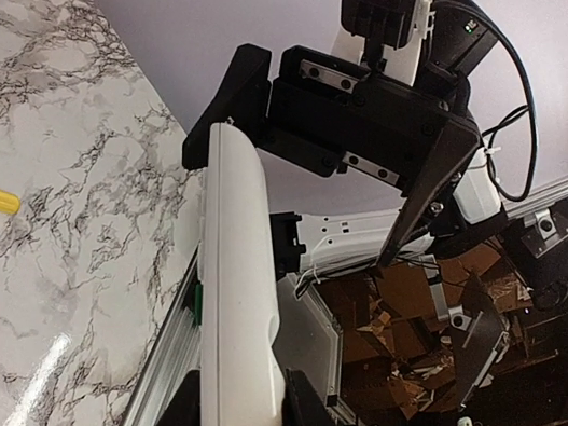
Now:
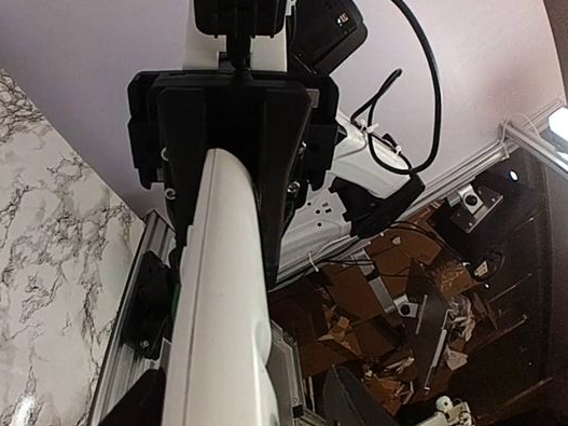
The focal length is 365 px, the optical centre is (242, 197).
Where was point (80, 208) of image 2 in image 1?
[162, 162]
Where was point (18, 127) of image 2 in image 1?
[109, 70]
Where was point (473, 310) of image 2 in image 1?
[510, 332]
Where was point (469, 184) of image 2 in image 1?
[547, 209]
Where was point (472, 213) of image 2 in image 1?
[544, 238]
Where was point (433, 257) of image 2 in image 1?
[484, 270]
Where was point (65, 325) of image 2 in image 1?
[131, 280]
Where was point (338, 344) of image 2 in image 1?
[375, 338]
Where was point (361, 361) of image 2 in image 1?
[392, 359]
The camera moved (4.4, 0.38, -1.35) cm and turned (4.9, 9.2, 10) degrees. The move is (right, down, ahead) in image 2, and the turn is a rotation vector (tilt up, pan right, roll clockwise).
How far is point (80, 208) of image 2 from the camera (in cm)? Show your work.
Match in image 1: (162, 162)
Lens distortion: too large to triangulate
Depth: about 53.7 cm
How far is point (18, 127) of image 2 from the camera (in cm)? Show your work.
Match in image 1: (109, 70)
Lens distortion: too large to triangulate
Depth: about 49.1 cm
